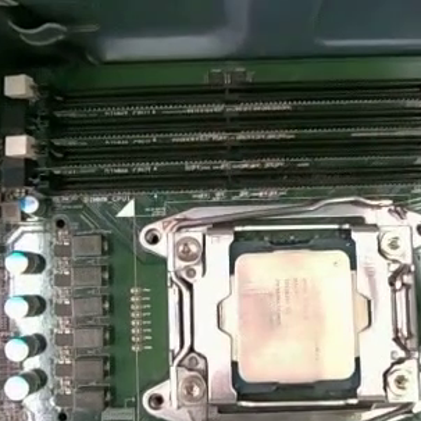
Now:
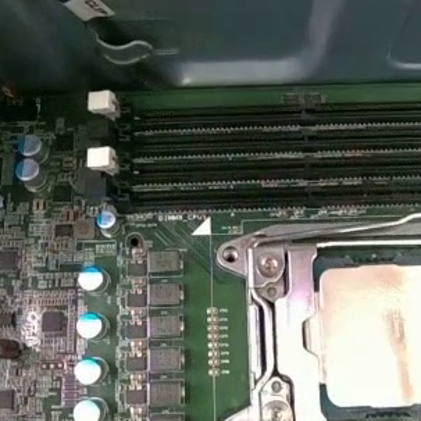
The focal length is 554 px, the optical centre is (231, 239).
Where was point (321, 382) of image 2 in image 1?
[233, 360]
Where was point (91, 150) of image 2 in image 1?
[8, 138]
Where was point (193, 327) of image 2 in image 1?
[118, 305]
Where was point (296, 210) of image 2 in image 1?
[218, 192]
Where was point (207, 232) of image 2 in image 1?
[131, 214]
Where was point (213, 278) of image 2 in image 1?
[136, 259]
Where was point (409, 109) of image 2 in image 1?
[334, 87]
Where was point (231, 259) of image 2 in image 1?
[153, 240]
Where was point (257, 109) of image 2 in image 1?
[181, 87]
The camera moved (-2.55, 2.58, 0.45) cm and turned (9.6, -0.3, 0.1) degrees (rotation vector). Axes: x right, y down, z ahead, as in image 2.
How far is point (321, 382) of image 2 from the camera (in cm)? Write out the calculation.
Match in image 1: (233, 360)
Lens distortion: small
With the camera's turn undone = (233, 360) rotated by (-9.6, 0.3, -0.1) degrees = (236, 462)
Shift in x = 236 - 321 = -85 px
Pixels from centre = 236 - 231 = 5 px
Depth = (focal length * move right - pixels from centre * move ahead) / shift = (554 * (-2.55) - 5 * 0.45) / (-85) = (-1412.7 - 2.25) / (-85) = -1414.95 / (-85) = 16.6 cm
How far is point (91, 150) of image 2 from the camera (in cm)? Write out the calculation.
Match in image 1: (8, 138)
Lens distortion: small
With the camera's turn undone = (8, 138) rotated by (-9.6, 0.3, -0.1) degrees = (15, 232)
Shift in y = 232 - 150 = 82 px
Pixels from centre = 232 - 239 = -7 px
Depth = (focal length * move down - pixels from centre * move ahead) / shift = (554 * 2.58 - (-7) * 0.45) / 82 = (1429.32 - (-3.15)) / 82 = 1432.47 / 82 = 17.5 cm
